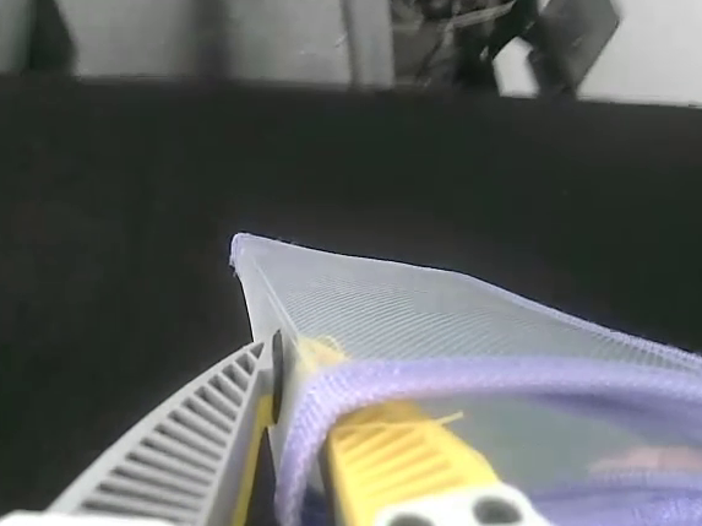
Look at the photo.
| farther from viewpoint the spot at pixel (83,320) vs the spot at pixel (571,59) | spot at pixel (571,59) |
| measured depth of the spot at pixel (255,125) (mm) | 442 |
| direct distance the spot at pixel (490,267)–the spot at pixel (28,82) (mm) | 388 |
